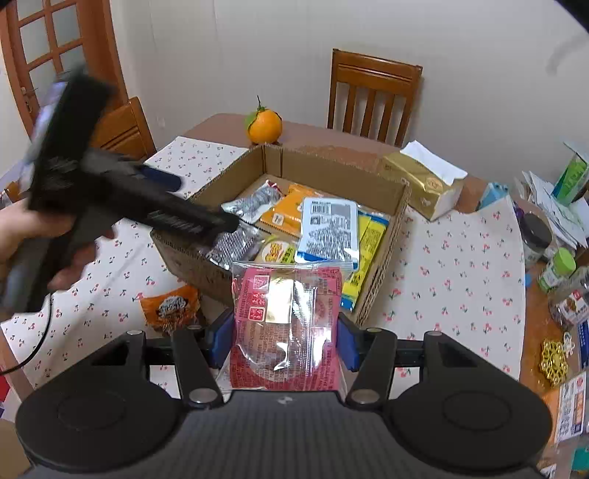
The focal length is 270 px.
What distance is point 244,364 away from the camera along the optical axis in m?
0.12

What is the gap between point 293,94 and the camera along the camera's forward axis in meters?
1.21

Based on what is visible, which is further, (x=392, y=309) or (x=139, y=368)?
(x=392, y=309)

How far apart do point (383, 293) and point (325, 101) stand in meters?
1.15

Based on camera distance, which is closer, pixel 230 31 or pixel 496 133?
pixel 496 133

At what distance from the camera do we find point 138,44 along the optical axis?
4.092 ft

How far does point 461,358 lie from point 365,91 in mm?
1229

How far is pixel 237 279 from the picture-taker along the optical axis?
0.15m

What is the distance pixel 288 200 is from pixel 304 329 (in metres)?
0.28

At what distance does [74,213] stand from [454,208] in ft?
1.79

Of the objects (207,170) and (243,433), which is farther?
(207,170)

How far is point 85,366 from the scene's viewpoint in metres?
0.06

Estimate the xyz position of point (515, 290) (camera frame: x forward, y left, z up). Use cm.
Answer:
(29.7, -34.2, -5.6)

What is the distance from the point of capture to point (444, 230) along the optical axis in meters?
0.40

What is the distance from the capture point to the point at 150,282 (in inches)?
13.51

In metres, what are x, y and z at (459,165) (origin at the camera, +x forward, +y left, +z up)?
(1.075, -0.835, 0.416)

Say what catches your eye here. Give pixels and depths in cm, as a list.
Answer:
- red snack pouch (287, 324): 12.9 cm

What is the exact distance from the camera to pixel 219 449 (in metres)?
0.04
